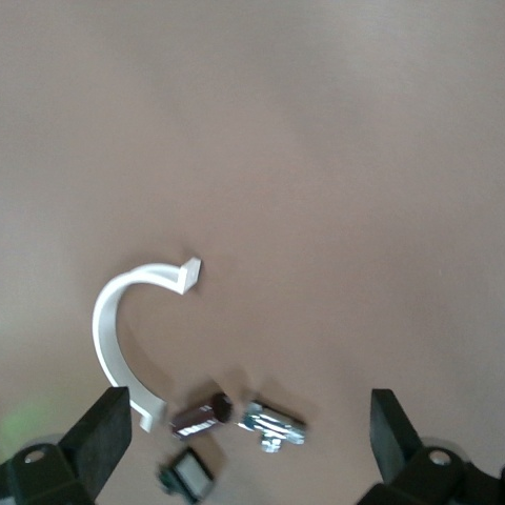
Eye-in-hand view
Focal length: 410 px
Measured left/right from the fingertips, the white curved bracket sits 7.7 centimetres left.
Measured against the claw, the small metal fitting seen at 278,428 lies right.
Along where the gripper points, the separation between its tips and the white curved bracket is 20.3 centimetres.
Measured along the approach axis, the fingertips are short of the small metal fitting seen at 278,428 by 20.2 centimetres.
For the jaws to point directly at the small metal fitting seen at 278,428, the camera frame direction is down.
